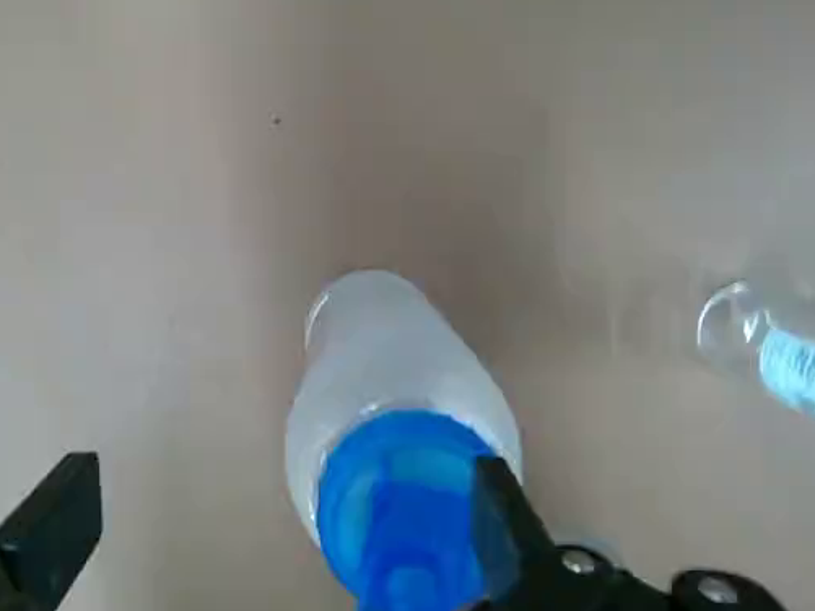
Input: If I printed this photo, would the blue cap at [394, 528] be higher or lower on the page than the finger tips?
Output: lower
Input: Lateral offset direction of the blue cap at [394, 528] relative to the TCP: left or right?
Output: right
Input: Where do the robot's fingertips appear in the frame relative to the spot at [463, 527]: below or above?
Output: above
